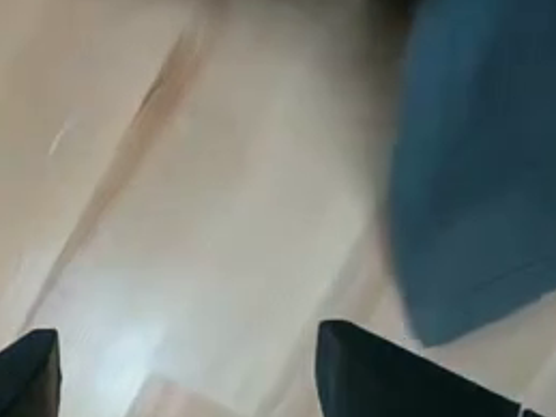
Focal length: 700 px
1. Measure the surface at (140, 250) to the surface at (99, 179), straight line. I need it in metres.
about 0.026 m
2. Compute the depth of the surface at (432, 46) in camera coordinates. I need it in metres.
about 0.234 m
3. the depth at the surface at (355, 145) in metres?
about 0.236 m
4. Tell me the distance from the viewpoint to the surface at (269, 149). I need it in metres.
about 0.227 m
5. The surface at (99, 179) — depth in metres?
about 0.212 m
